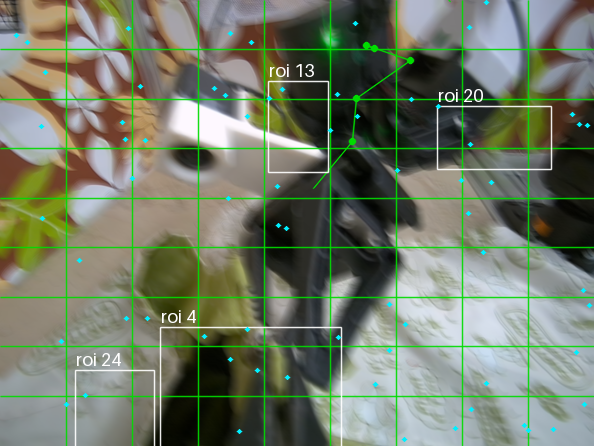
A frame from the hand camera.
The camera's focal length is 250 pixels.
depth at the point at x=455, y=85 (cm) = 18.0
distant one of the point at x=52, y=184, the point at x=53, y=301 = point at x=52, y=184
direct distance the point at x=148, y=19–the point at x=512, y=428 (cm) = 85.5
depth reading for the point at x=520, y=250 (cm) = 34.5
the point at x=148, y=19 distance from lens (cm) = 54.3
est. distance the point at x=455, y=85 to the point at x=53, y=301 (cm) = 49.1
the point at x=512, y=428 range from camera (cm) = 22.6
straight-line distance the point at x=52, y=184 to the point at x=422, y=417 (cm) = 60.9
